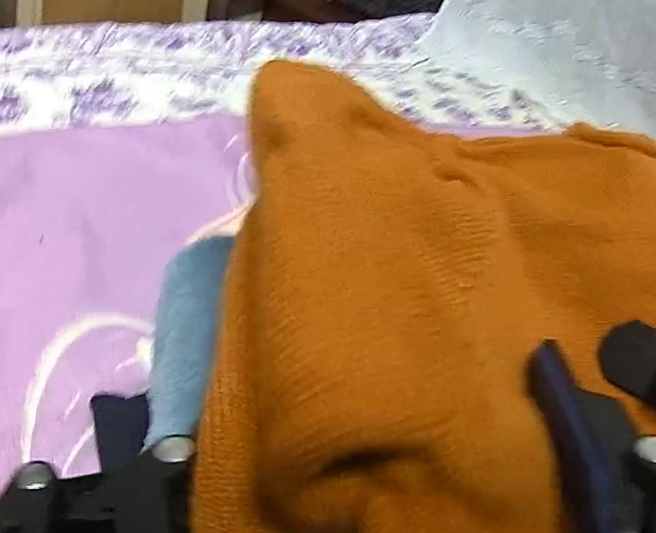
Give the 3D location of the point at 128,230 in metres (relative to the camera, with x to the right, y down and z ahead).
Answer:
(-0.136, -0.022, 0.320)

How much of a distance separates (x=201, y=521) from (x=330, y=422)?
0.03 meters

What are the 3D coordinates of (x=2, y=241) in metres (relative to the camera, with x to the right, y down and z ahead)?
(-0.219, -0.012, 0.282)

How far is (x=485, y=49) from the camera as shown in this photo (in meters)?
0.79

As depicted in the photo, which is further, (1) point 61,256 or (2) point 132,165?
(2) point 132,165

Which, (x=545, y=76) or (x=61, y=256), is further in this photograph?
(x=545, y=76)

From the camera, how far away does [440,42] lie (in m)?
0.81

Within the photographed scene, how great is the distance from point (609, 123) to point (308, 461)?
2.850ft

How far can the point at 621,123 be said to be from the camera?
72.8cm

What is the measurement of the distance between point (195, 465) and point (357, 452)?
0.03m

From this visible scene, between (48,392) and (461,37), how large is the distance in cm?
84.0

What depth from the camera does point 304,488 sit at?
0.07 metres

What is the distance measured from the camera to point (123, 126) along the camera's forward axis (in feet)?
1.35

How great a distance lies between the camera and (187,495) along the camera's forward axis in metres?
0.07

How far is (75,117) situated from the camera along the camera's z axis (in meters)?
0.40

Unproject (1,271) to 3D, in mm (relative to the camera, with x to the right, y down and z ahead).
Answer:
(-208, 7, 265)

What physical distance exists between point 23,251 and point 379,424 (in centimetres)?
29.9

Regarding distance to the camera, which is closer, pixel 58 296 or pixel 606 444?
pixel 606 444

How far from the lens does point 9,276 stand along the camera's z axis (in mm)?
264

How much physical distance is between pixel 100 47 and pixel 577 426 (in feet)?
1.90

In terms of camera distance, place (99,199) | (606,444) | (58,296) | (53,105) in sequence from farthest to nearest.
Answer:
(53,105) → (99,199) → (58,296) → (606,444)

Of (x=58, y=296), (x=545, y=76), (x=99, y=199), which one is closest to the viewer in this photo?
(x=58, y=296)

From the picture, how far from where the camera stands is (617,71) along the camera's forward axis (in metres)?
0.71
